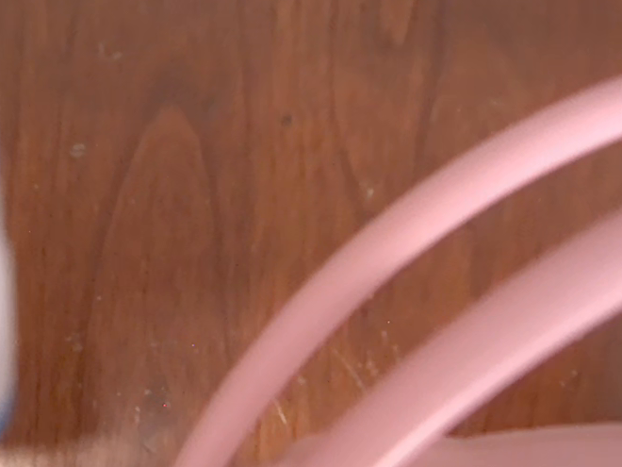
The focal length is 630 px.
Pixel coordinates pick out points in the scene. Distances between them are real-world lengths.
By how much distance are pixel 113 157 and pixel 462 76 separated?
0.242ft

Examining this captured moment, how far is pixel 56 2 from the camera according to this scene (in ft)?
0.343

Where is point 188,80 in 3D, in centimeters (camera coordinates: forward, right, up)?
(11.8, -2.3, 2.5)

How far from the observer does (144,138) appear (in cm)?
11.5

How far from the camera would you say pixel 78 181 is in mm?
110

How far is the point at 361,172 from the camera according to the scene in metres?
0.138

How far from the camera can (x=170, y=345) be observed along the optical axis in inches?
4.85

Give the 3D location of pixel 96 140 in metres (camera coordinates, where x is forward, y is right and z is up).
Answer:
(0.111, -0.039, 0.016)

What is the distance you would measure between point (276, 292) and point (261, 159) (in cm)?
2.5

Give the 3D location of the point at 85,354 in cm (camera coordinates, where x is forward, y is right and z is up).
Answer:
(11.5, -4.4, -2.2)

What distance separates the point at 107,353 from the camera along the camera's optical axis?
11.7 centimetres

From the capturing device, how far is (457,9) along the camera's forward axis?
0.143m

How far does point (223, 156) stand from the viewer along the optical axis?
0.405ft

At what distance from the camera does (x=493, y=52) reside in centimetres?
14.9
